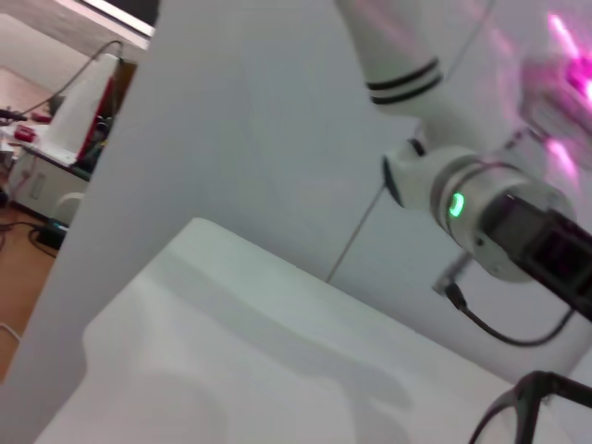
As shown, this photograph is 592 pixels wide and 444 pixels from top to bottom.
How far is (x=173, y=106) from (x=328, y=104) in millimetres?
207

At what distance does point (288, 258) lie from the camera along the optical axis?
808 mm

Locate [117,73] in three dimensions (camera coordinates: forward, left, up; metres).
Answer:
(1.626, 0.531, 0.432)

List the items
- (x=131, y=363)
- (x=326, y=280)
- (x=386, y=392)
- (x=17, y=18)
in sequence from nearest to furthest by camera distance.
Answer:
(x=131, y=363)
(x=386, y=392)
(x=326, y=280)
(x=17, y=18)

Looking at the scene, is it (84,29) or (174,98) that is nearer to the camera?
(174,98)

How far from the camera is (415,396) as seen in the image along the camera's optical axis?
641mm

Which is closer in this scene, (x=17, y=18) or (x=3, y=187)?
(x=3, y=187)

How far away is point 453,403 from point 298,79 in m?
0.453

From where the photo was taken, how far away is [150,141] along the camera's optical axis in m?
0.764

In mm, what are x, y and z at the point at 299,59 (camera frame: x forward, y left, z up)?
(729, 4, 213)

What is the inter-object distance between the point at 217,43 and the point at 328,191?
0.243 m

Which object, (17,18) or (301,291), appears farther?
(17,18)

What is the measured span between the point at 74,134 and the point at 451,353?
135.2cm

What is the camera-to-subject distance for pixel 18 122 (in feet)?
6.763

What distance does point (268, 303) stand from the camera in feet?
2.106

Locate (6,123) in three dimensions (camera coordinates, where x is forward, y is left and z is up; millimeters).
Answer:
(2000, 1044, 354)

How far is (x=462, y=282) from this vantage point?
2.681ft

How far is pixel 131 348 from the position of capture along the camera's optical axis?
16.81 inches

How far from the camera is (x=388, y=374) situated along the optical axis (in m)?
0.655

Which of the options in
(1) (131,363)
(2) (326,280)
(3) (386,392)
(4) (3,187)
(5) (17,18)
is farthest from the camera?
(5) (17,18)

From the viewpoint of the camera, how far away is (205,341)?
495mm

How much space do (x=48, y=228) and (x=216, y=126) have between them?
1238mm

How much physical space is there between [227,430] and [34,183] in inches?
63.61
